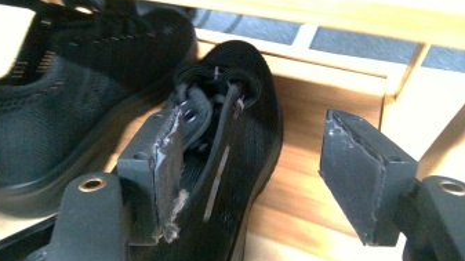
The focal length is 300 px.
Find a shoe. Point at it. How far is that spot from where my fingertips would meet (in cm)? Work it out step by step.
Where the fingertips would meet: at (252, 138), depth ≈ 11.2 cm
Shoe: at (40, 119), depth ≈ 20.9 cm
Ahead = object depth - fingertip depth = 20.9 - 11.2 = 9.7 cm
Right of the fingertips ≈ -14.1 cm
Down from the fingertips ≈ -0.8 cm
Straight-line distance = √(ahead² + right² + down²) = √(9.7² + (-14.1)² + (-0.8)²) = 17.1 cm
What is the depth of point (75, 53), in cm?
23.0
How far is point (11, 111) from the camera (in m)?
0.198
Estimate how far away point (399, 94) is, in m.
0.291
